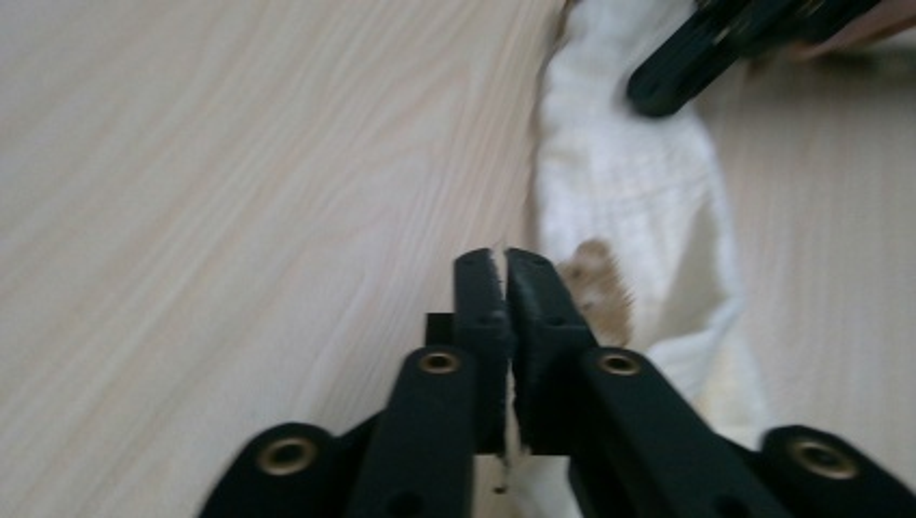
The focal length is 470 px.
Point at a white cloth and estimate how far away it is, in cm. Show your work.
Position in the image: (627, 184)
Opposite edges: (539, 245), (726, 211)
Apparent size = sqrt((726 - 539)^2 + (245 - 211)^2) = 190 px
Actual size: about 8.0 cm
Distance = focal length * actual size / apparent size = 470 * 8.0 / 190 = 19.8 cm
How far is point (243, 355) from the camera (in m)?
0.165
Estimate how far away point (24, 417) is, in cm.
15.1
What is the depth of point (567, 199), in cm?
19.3
